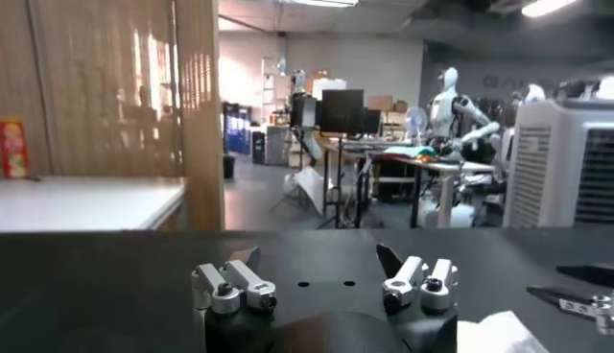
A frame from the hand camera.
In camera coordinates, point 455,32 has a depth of 679 cm.
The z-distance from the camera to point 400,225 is 321 cm.
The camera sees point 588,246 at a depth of 65 cm.
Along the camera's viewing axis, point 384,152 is 218 cm out.
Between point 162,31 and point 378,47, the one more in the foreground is point 162,31.
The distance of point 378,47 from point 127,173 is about 672 cm.
